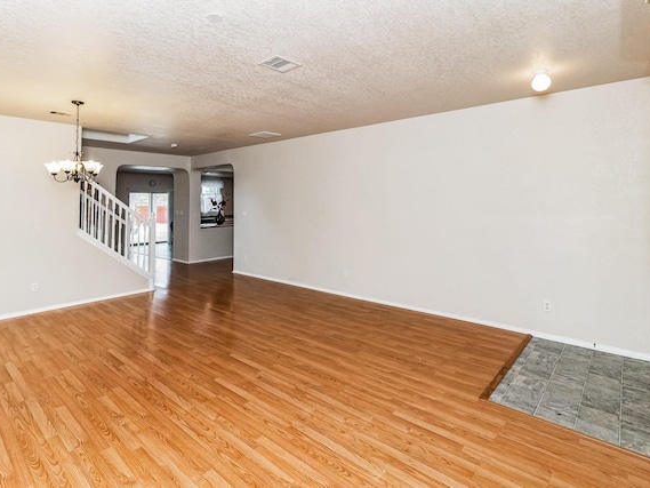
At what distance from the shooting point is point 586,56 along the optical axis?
115 inches

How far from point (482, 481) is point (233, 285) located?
17.9ft

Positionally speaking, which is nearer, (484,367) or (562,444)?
(562,444)

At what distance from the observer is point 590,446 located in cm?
223

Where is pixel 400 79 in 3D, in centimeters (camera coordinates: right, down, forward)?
(72, -159, 340)

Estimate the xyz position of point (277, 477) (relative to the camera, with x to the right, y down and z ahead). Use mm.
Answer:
(-264, 1274, 1911)

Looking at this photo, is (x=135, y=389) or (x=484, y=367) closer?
(x=135, y=389)

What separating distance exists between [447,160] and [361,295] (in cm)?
242

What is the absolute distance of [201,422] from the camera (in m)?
2.38

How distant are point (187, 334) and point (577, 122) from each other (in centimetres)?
487

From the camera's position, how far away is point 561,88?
3721 millimetres

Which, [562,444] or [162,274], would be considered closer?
[562,444]

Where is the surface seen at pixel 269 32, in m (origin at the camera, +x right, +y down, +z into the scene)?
(-0.39, -1.47, 2.43)

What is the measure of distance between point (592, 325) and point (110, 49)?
5191 millimetres

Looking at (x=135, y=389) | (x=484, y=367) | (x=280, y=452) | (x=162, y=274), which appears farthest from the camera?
(x=162, y=274)

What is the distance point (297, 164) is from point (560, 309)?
15.0ft

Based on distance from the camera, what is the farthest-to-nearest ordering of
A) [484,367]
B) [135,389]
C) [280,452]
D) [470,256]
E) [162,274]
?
[162,274] > [470,256] > [484,367] > [135,389] > [280,452]

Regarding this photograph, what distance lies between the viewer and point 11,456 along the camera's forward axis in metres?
2.03

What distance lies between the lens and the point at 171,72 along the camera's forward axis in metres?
3.12

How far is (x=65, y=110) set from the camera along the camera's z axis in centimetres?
428

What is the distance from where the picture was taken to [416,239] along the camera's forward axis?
5.01m

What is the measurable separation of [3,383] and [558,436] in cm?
425

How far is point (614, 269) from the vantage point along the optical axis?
365 cm
